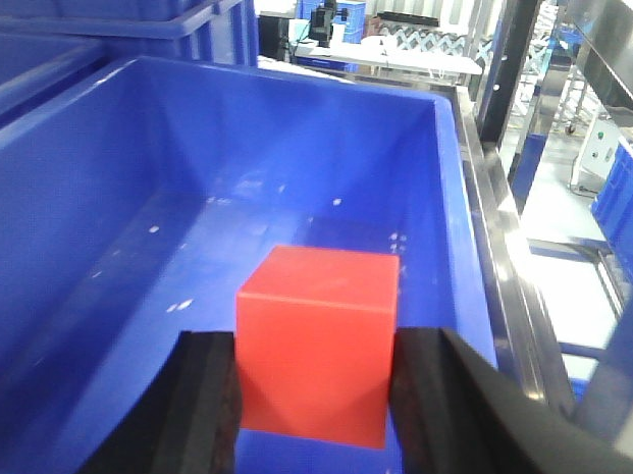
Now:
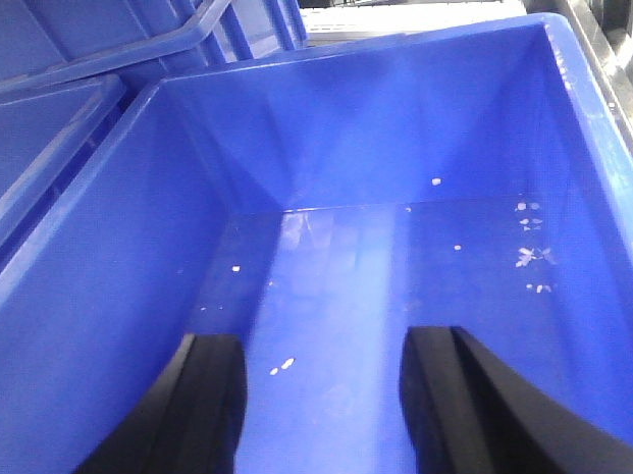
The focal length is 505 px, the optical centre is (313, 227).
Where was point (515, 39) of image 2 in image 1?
[414, 107]
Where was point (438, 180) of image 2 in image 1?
[338, 201]
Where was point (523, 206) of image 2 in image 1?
[395, 236]
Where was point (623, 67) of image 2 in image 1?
[488, 168]
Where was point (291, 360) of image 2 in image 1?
[188, 302]
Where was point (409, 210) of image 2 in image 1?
[311, 220]
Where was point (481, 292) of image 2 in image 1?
hidden
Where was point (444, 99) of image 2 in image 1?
[357, 137]
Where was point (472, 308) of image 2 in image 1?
hidden
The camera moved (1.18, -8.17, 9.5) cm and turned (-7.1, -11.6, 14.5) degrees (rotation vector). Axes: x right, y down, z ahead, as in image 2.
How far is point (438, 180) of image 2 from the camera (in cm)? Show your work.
Match in image 1: (338, 201)
Lens distortion: small
Corrected for the turn = (338, 201) rotated by (7.1, 11.6, -14.5) degrees = (427, 117)
Parallax in y = 117 - 180 = -63 px
Pixels from centre = 117 - 227 = -110 px
Depth = (focal length * move down - pixels from centre * move ahead) / parallax = (505 * (-8.17) - (-110) * 9.5) / (-63) = (-4125.85 - (-1045)) / (-63) = -3080.85 / (-63) = 48.9 cm
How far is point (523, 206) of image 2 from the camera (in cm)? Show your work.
Match in image 1: (395, 236)
Lens distortion: small
Corrected for the turn = (395, 236) rotated by (7.1, 11.6, -14.5) degrees = (497, 137)
Parallax in y = 137 - 206 = -69 px
Pixels from centre = 137 - 227 = -90 px
Depth = (focal length * move down - pixels from centre * move ahead) / parallax = (505 * (-8.17) - (-90) * 9.5) / (-69) = (-4125.85 - (-855)) / (-69) = -3270.85 / (-69) = 47.4 cm
